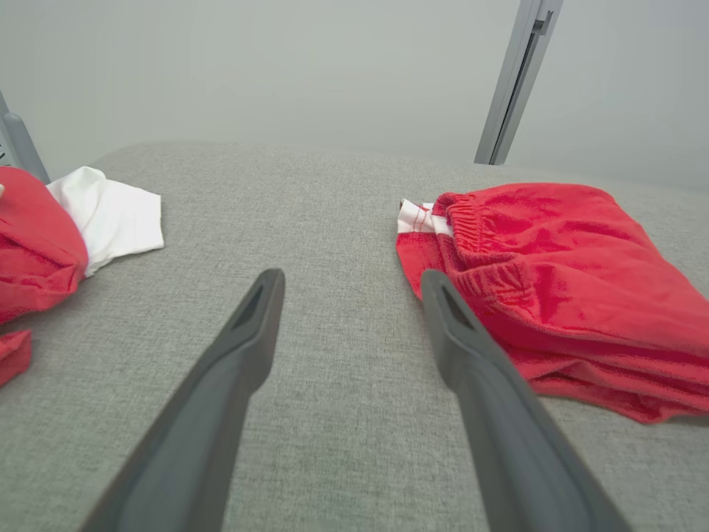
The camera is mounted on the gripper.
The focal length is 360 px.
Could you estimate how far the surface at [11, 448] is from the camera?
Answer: 0.147 m.
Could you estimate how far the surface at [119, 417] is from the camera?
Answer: 0.159 m.
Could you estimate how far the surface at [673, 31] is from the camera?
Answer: 0.524 m.
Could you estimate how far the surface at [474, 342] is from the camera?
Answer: 0.078 m.
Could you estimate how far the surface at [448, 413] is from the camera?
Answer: 0.164 m.
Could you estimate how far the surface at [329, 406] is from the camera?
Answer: 0.165 m.
